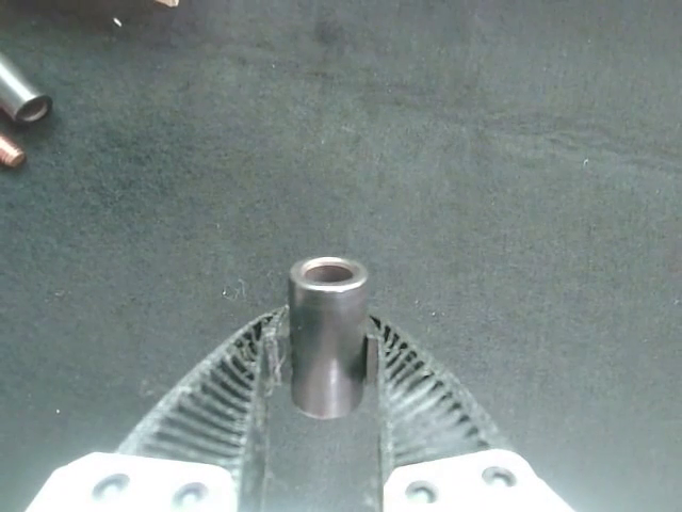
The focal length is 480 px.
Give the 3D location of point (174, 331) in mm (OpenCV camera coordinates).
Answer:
(-75, 38, 224)

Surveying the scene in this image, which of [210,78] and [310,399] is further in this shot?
[210,78]

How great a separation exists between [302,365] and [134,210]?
14.5 centimetres

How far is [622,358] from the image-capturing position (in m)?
0.262

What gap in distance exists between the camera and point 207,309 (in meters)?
0.227

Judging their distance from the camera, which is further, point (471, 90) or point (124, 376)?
point (471, 90)

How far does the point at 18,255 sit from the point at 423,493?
0.212 m

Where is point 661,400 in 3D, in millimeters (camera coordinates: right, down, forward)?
(178, 82, 264)

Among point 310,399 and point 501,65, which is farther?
point 501,65

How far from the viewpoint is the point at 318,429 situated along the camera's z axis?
9.06 inches

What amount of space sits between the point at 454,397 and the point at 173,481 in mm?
52

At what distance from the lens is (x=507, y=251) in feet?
0.840

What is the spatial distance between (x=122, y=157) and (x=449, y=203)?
0.531 ft

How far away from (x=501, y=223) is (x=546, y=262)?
0.107 feet

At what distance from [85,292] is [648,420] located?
294mm

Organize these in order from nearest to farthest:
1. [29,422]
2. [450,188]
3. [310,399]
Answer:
[310,399], [29,422], [450,188]

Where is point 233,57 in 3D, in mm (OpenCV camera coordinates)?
(-50, -94, 238)

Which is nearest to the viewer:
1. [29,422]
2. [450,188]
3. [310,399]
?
[310,399]

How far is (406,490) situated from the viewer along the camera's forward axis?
7.5 cm

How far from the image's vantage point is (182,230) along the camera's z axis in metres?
0.228

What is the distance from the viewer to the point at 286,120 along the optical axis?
0.240 meters

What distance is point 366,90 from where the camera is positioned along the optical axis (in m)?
0.249

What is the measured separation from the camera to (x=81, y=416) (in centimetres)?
21.5
